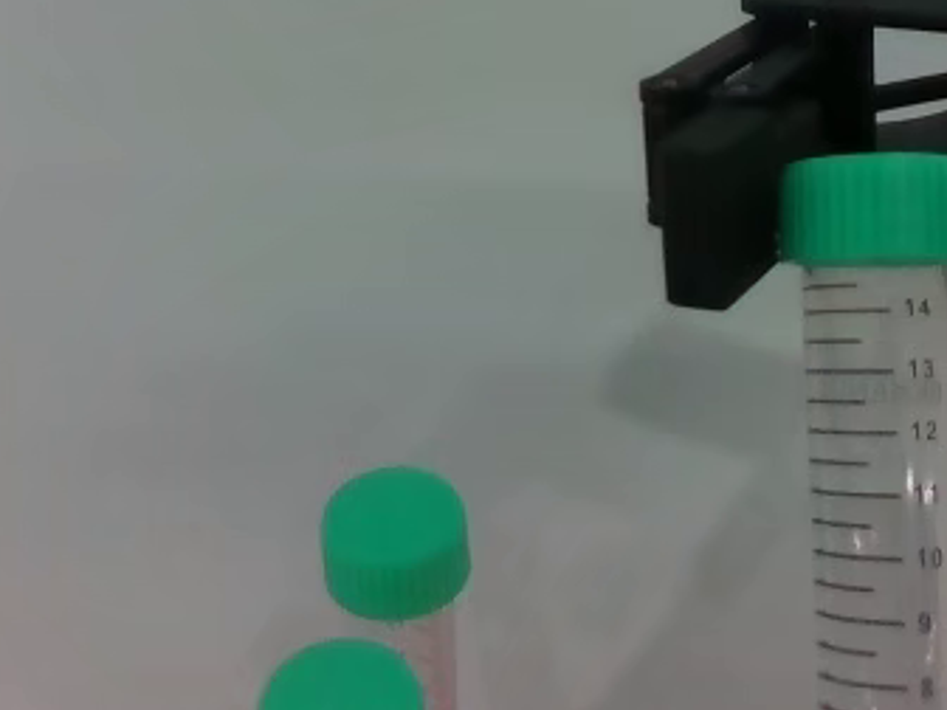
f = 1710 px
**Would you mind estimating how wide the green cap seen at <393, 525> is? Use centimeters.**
2.0 cm

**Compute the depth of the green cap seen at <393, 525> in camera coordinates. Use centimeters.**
23.8 cm

